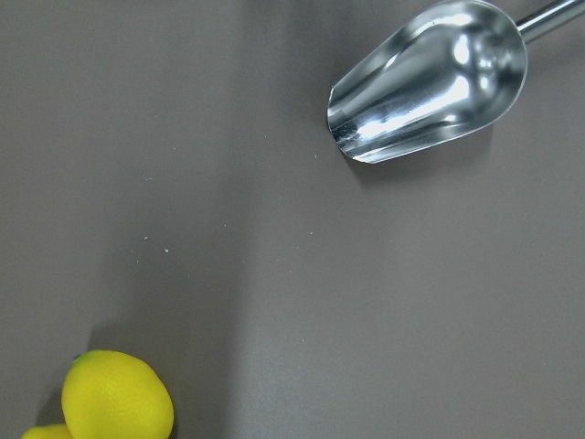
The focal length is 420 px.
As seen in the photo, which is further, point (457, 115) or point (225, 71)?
point (225, 71)

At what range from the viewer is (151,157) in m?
0.35

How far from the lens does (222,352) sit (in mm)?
345

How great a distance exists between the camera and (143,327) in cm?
34.4

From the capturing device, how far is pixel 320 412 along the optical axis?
0.34 metres

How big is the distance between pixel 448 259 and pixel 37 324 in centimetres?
34.1

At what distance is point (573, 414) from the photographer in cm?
34.7

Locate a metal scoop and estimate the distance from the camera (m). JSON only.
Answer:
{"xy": [430, 83], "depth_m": 0.325}

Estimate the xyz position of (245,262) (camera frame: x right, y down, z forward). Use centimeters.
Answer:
(-3.9, 3.6, 34.6)

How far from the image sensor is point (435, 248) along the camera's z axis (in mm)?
348

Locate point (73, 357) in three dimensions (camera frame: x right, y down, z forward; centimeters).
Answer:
(-17.9, 11.4, 34.3)

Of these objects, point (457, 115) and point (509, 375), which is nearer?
point (457, 115)

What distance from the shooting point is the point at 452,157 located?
13.75 inches

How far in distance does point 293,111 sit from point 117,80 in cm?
14.8

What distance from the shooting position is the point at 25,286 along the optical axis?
34.4 centimetres

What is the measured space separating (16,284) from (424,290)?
33.4 cm

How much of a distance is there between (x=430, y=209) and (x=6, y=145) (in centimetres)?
35.4

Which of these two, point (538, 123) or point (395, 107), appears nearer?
point (395, 107)
